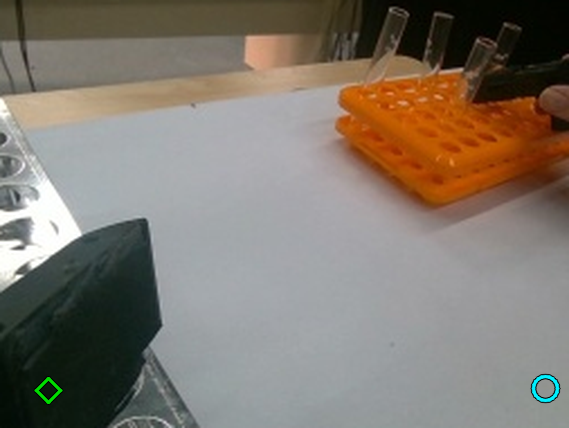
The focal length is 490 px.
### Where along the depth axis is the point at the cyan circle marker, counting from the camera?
235 mm.

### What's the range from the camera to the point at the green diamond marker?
65 mm.

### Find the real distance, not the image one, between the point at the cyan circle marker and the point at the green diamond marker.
246 mm.

